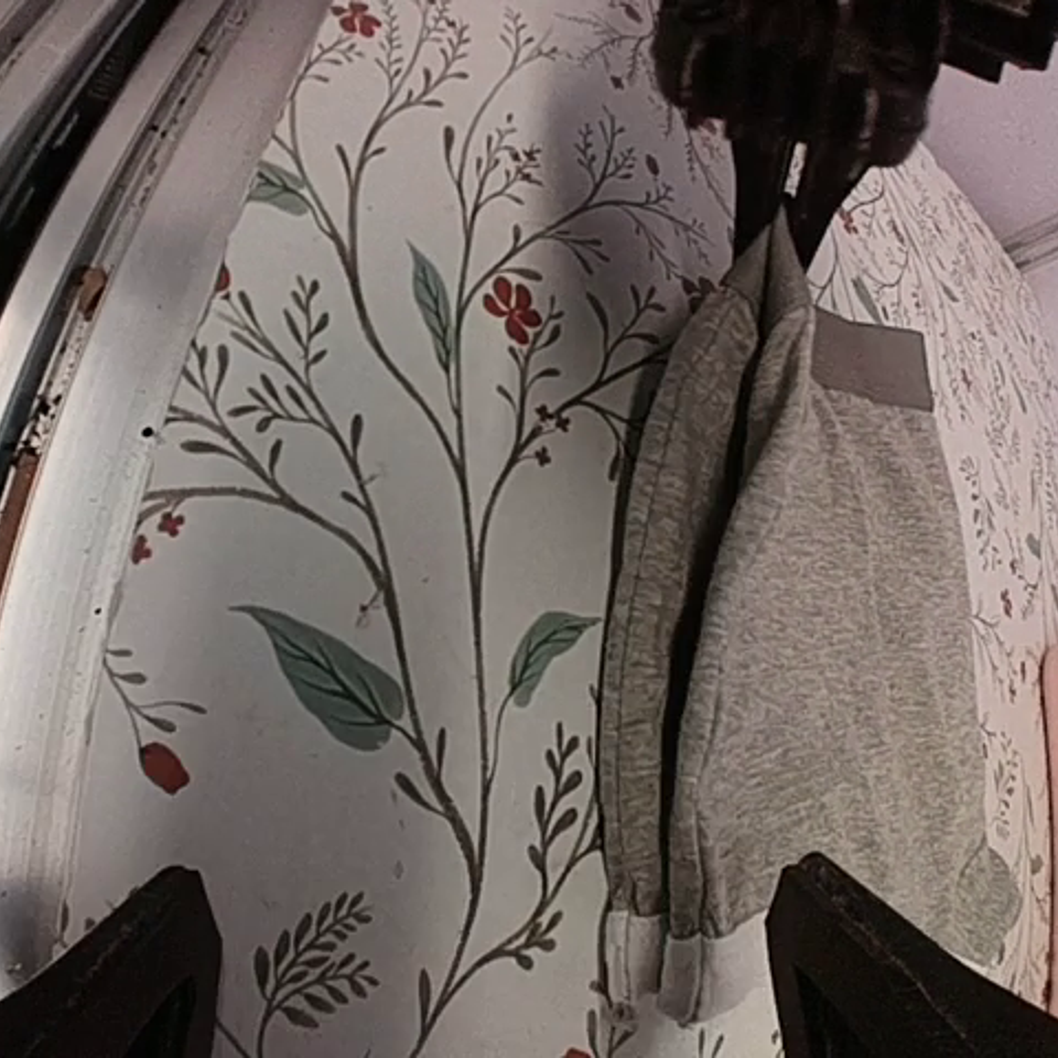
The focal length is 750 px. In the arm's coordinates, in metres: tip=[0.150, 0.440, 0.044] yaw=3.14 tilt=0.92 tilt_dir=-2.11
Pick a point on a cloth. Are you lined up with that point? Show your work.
Cloth: pixel (792, 666)
Spot straight below the gripper: (391, 878)
Error right in the picture ≈ 0.110 m
Error up in the picture ≈ 0.039 m
Picture right, in the arm's axes = (cos(yaw), sin(yaw)) = (cos(3.14), sin(3.14)) = (-1.000, 0.002)
Picture up, in the arm's axes = (-sin(yaw), cos(yaw)) = (-0.002, -1.000)
Move = error right * picture right + error up * picture up = 0.110 * (-1.000, 0.002) + 0.039 * (-0.002, -1.000) = (-0.110, -0.039) m
Goal = tip + move = (0.150, 0.440) + (-0.110, -0.039) = (0.040, 0.401) m
Distance to move = sqrt((-0.110)^2 + (-0.039)^2) = 0.117 m
Lined up (within 0.02 m)? 0.117 >= 0.02, so no
